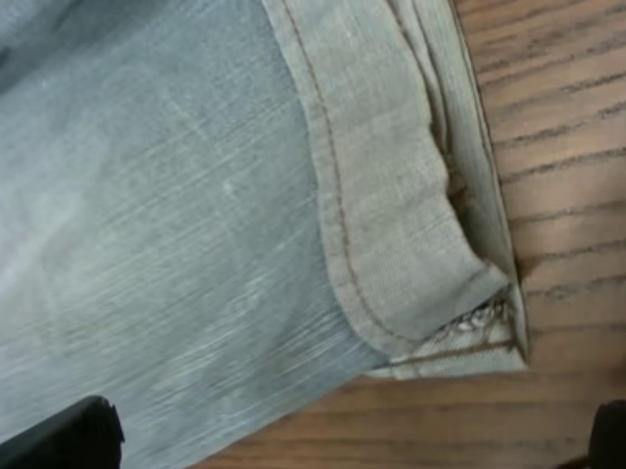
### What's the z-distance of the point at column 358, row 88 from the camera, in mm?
approx. 156 mm

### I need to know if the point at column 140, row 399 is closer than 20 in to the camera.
yep

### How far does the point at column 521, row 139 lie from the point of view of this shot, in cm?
approx. 13 cm

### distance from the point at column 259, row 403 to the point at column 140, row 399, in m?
approx. 0.06 m

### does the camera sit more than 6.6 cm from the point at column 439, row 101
yep

